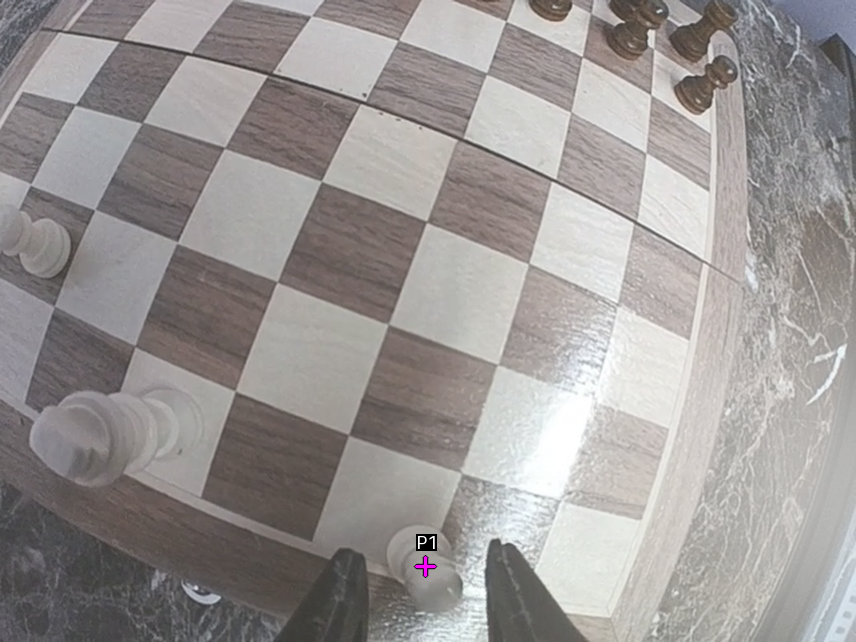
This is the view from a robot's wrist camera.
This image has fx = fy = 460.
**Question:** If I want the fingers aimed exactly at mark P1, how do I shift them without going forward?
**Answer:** Left by 0 mm and down by 6 mm

